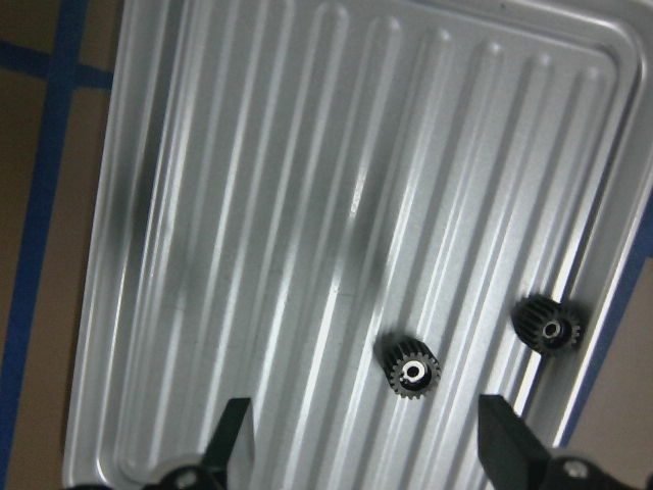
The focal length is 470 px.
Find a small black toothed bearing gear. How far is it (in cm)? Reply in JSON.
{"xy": [547, 326], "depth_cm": 19.1}
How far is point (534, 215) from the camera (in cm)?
18.9
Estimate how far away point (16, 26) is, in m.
0.176
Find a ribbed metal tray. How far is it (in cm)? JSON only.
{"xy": [334, 174], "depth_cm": 18.6}
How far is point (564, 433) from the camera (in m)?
0.207
